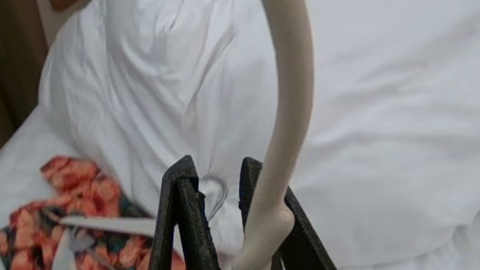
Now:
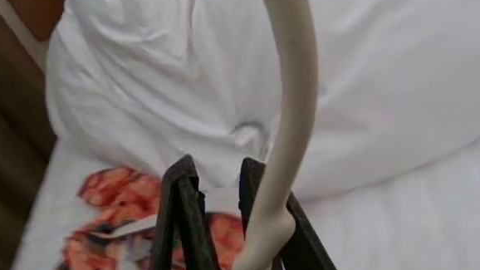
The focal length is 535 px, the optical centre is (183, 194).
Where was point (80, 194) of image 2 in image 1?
[43, 169]
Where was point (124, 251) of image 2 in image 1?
[67, 238]
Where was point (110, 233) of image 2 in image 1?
[61, 217]
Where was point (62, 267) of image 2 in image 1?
[7, 232]
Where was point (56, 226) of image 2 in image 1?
[10, 187]
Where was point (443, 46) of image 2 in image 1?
[386, 187]
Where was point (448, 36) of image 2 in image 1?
[391, 181]
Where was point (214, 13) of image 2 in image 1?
[225, 82]
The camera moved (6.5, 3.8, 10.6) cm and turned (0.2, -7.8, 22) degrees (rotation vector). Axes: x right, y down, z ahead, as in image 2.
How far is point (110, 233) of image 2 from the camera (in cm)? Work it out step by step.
Match in image 1: (61, 217)
Lens distortion: small
Without the rotation = (61, 217) rotated by (-0.2, 7.8, -22) degrees = (151, 248)
Disparity in x = 151 - 110 = 41 px
Pixels from centre = 151 - 183 = -32 px
Depth = (focal length × move right - pixels from centre × move ahead) / disparity = (535 × 6.5 - (-32) × 10.6) / 41 = (3477.5 - (-339.2)) / 41 = 3816.7 / 41 = 93.1 cm
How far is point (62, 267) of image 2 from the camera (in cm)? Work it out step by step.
Match in image 1: (7, 232)
Lens distortion: small
Without the rotation = (7, 232) rotated by (-0.2, 7.8, -22) degrees = (109, 280)
Disparity in x = 109 - 62 = 47 px
Pixels from centre = 109 - 183 = -74 px
Depth = (focal length × move right - pixels from centre × move ahead) / disparity = (535 × 6.5 - (-74) × 10.6) / 47 = (3477.5 - (-784.4)) / 47 = 4261.9 / 47 = 90.7 cm
